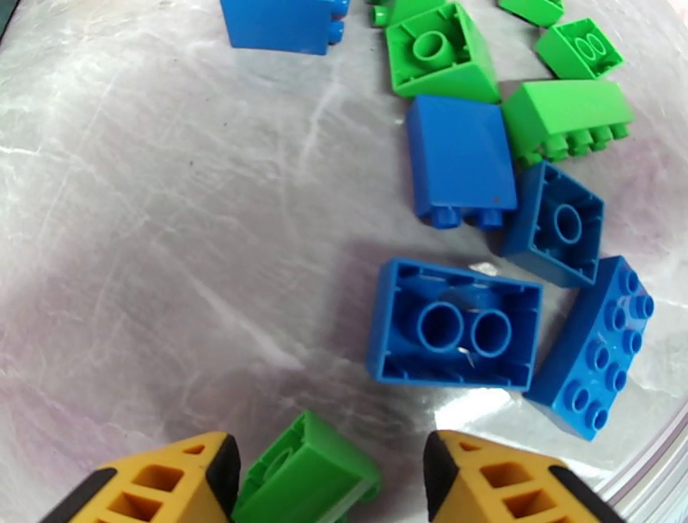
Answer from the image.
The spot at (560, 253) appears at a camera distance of 104 mm.
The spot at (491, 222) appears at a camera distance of 105 mm.
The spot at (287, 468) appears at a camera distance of 74 mm.
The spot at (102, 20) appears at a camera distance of 115 mm.
